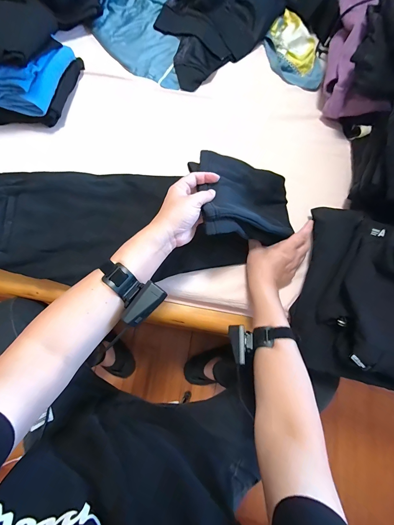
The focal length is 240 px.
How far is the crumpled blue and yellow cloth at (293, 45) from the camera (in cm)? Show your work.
Endpoints: (269, 28), (322, 80)
Real span ≈ 21.6 cm
Span in the image = sqrt((322 - 269)^2 + (80 - 28)^2) = 74 px
Depth = focal length * real span / span in the image = 240 * 21.6 / 74 = 70.1 cm
